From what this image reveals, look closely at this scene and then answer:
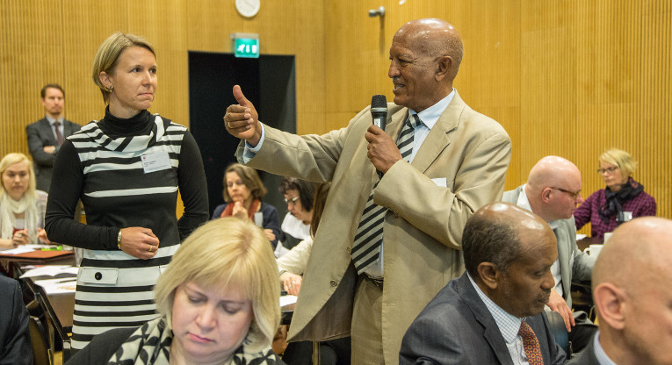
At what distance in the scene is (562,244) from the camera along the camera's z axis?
330 cm

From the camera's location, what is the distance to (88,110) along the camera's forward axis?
8242mm

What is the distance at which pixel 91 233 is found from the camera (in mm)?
2258

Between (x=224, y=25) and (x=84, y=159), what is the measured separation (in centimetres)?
692

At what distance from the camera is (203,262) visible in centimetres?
142

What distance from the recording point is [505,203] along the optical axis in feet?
6.01

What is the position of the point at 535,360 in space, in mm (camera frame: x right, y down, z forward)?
(536, 478, 1875)

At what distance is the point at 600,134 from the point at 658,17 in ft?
3.73

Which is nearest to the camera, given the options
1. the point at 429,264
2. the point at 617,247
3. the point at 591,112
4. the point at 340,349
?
the point at 617,247

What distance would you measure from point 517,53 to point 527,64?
17 cm

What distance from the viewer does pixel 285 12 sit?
9266 mm

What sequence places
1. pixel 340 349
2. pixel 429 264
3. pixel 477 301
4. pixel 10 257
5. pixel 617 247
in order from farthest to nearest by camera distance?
1. pixel 10 257
2. pixel 340 349
3. pixel 429 264
4. pixel 477 301
5. pixel 617 247

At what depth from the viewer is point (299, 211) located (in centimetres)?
488

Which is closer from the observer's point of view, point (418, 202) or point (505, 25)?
point (418, 202)

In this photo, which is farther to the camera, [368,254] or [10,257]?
[10,257]

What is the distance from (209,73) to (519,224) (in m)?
8.12

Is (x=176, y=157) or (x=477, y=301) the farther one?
(x=176, y=157)

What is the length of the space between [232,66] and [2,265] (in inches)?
216

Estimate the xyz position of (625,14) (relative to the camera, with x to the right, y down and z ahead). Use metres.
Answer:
(2.61, -1.52, 6.28)

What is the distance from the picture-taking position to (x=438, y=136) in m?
2.21

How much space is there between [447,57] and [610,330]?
1210 mm

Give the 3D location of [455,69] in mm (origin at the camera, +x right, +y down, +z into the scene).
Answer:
(391, -370, 2283)

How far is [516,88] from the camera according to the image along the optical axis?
7113 mm
